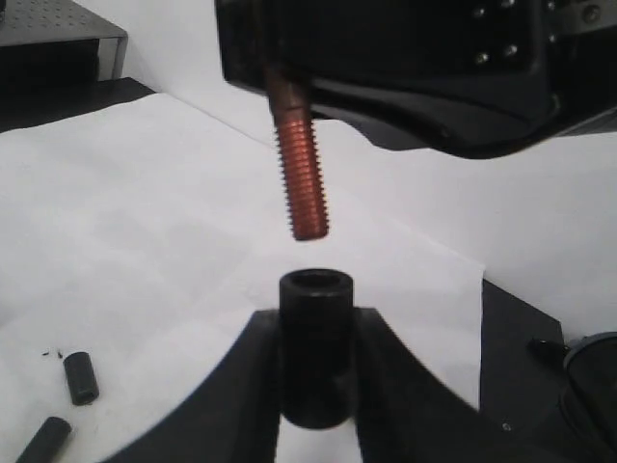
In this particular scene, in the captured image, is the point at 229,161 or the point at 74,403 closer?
the point at 74,403

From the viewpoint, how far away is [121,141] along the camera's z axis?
0.609m

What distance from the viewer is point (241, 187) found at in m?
0.638

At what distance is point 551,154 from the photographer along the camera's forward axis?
0.589 m

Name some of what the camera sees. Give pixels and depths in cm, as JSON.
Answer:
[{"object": "black sleeve", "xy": [316, 360], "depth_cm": 10.4}, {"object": "copper bolt", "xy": [300, 175], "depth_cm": 10.3}]

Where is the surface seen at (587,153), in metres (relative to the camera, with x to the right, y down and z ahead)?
(0.332, -0.068, 0.574)

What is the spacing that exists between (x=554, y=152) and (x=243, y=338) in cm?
58.8

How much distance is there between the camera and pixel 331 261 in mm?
581

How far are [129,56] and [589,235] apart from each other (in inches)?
26.94

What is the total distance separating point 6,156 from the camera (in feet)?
1.650

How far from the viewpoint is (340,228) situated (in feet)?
2.151

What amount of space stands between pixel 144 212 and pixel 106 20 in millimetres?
347

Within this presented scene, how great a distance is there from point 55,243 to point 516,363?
512mm

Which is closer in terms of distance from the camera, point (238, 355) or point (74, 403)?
point (238, 355)

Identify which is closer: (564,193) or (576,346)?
(576,346)

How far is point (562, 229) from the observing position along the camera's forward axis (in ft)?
2.055

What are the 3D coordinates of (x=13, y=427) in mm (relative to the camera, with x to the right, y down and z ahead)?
(-187, 137, 303)

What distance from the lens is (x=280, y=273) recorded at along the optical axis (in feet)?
1.739
